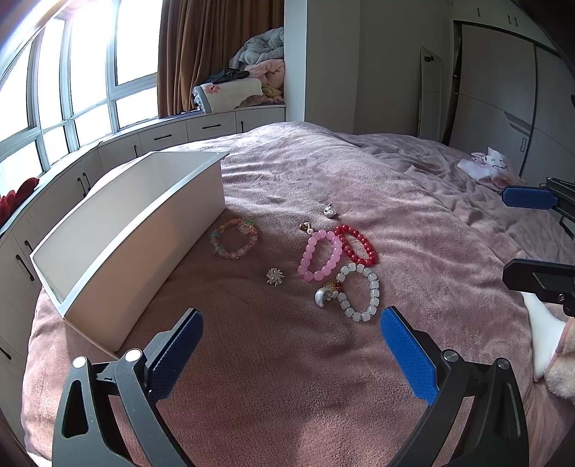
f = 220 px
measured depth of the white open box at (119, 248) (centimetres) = 15.8
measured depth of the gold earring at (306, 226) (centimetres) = 32.3
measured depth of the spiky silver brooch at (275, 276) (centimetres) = 25.7
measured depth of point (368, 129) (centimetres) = 150.0
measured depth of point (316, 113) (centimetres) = 121.3
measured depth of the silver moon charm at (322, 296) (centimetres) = 23.9
